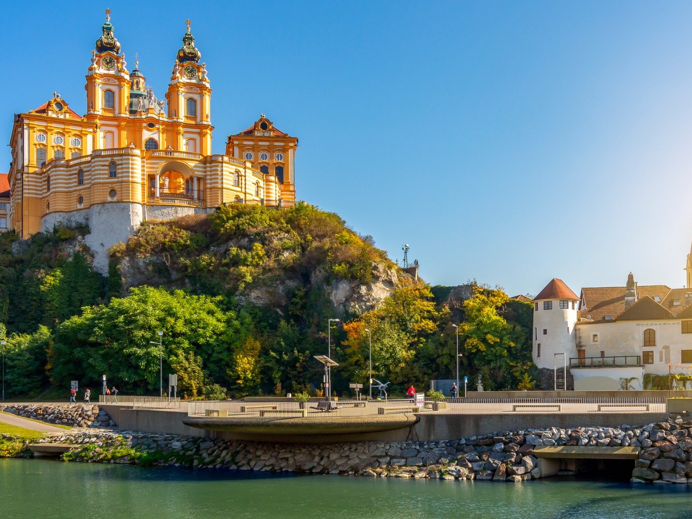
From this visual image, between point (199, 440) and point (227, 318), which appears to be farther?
point (227, 318)

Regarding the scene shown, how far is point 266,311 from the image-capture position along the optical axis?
70470 millimetres

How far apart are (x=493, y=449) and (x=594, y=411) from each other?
16.1ft

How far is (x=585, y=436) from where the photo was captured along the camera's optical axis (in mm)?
38542

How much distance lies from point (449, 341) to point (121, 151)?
112 feet

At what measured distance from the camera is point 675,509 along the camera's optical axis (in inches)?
1266

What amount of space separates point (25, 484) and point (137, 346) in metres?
23.1

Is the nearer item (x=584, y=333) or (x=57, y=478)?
(x=57, y=478)

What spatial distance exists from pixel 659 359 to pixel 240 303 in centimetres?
3074

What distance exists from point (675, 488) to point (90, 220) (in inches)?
2227

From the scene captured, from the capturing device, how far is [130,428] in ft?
167

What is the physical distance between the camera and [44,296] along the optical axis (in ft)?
238

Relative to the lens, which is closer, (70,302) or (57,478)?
(57,478)

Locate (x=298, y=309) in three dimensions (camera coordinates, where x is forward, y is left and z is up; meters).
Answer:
(70.86, 3.71, -3.89)

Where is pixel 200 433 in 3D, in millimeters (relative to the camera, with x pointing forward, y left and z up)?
(45952, 7425, -8868)

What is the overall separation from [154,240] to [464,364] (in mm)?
28645

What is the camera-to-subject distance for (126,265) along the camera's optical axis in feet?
245

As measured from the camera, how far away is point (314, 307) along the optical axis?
70.5 meters

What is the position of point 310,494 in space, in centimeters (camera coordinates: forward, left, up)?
(3632, 142, -941)

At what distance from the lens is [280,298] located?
235ft

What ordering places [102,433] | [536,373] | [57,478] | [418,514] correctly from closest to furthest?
[418,514]
[57,478]
[102,433]
[536,373]

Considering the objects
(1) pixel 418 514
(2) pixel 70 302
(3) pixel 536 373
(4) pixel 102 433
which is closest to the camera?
(1) pixel 418 514

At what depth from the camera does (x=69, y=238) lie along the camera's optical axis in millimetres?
77687
